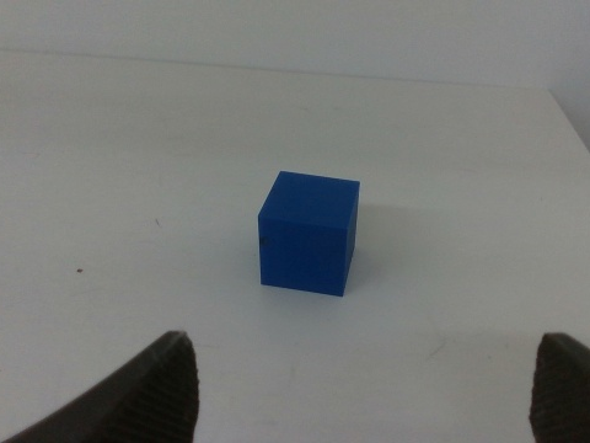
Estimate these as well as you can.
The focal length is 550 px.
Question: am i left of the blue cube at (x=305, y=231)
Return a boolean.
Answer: False

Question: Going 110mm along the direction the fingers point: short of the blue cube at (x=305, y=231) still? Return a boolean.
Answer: True

